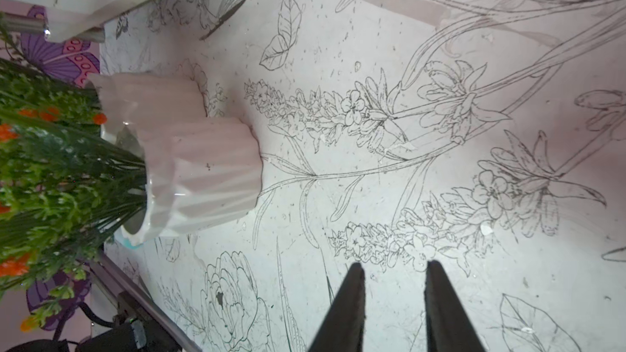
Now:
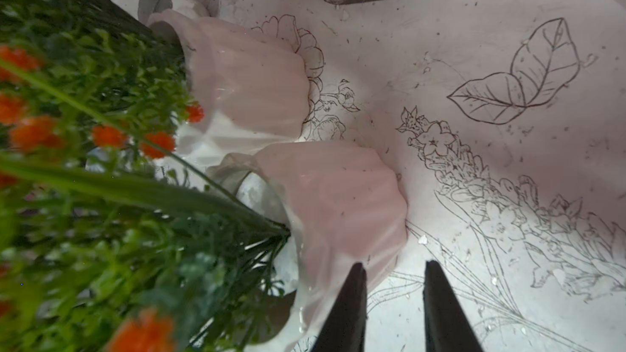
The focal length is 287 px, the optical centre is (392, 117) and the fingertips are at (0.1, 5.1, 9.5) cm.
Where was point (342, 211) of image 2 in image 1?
[179, 139]
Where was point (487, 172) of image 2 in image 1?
[284, 97]
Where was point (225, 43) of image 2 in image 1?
[126, 81]
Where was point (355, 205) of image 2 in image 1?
[194, 137]
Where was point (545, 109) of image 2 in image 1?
[295, 45]
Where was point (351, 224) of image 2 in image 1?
[187, 146]
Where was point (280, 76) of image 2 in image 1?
[173, 94]
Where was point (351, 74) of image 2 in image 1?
[219, 78]
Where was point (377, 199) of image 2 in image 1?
[221, 136]
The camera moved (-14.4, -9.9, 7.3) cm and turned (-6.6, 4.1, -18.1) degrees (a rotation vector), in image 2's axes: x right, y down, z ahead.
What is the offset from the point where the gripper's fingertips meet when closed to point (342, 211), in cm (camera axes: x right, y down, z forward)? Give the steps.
Same point in image 1: (179, 139)
Lens distortion: small
With the camera's turn undone = (179, 139) rotated by (6.6, -4.1, 18.1) degrees = (152, 31)
Parallax in x = 152 - 342 = -190 px
Pixels from centre = 152 - 392 = -240 px
Depth = (focal length × move right - pixels from centre × move ahead) / parallax = (287 × (-14.4) - (-240) × 7.3) / (-190) = (-4132.8 - (-1752)) / (-190) = -2380.8 / (-190) = 12.5 cm
Right of the camera ≈ -2.2 cm
Down from the camera ≈ 3.9 cm
From the fingertips = (right, down, depth) - fingertips = (-2.2, 3.9, 12.5) - (0.1, 5.1, 9.5) = (-2.3, -1.2, 3.0) cm
Between the fingers? no
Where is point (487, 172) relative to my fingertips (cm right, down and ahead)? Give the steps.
Same point in image 1: (284, 97)
Lens distortion: small
With the camera's turn undone = (284, 97) rotated by (6.6, -4.1, 18.1) degrees = (275, 25)
Parallax in x = 275 - 487 = -212 px
Pixels from centre = 275 - 392 = -117 px
Depth = (focal length × move right - pixels from centre × move ahead) / parallax = (287 × (-14.4) - (-117) × 7.3) / (-212) = (-4132.8 - (-854.1)) / (-212) = -3278.7 / (-212) = 15.5 cm
Right of the camera ≈ 5.1 cm
Down from the camera ≈ 2.8 cm
From the fingertips = (right, down, depth) - fingertips = (5.1, 2.8, 15.5) - (0.1, 5.1, 9.5) = (5.0, -2.3, 6.0) cm
Between the fingers? no
